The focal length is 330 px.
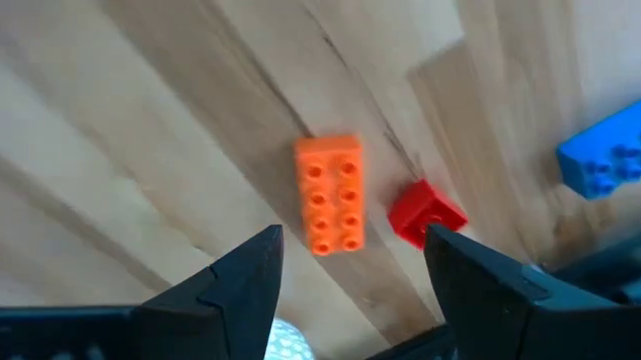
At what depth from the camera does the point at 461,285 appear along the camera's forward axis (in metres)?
0.081

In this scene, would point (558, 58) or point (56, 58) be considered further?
point (558, 58)

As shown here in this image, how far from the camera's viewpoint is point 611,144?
0.176m

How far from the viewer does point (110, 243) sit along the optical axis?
0.630ft

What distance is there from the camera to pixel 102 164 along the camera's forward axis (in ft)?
0.550

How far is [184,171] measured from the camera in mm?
175

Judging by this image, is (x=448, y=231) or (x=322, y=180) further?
(x=322, y=180)

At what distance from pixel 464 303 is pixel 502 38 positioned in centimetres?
13.9

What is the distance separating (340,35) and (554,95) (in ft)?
0.408

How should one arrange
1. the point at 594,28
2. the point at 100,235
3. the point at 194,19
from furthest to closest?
the point at 100,235 → the point at 594,28 → the point at 194,19

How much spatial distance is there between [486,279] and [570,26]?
16.0cm

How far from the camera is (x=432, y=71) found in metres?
0.163

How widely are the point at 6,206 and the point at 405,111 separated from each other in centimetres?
21.6

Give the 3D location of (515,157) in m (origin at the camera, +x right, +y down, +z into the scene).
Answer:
(0.118, -0.014, 0.196)

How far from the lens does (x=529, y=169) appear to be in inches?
7.92

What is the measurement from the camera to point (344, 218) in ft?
0.563

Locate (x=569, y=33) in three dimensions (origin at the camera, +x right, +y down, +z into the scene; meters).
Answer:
(0.125, -0.074, 0.162)
